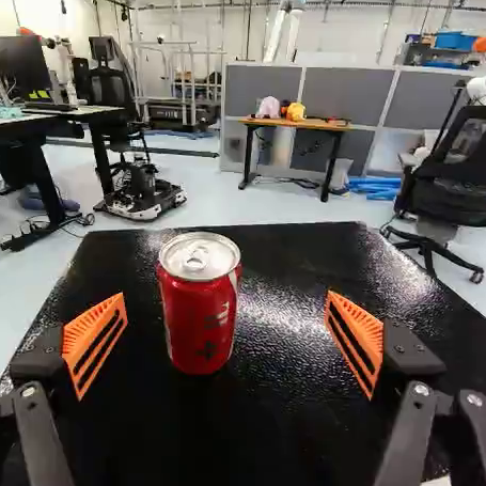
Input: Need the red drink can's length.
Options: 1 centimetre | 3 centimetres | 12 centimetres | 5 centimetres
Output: 12 centimetres
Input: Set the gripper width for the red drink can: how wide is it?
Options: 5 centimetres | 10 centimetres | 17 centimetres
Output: 5 centimetres
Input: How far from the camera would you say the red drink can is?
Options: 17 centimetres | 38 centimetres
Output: 17 centimetres
